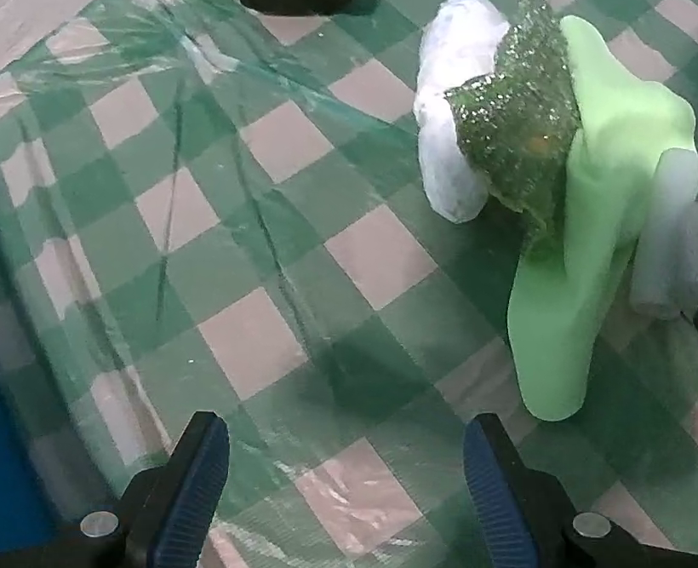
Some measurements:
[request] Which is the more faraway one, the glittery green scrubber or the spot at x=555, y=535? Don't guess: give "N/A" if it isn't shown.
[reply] glittery green scrubber
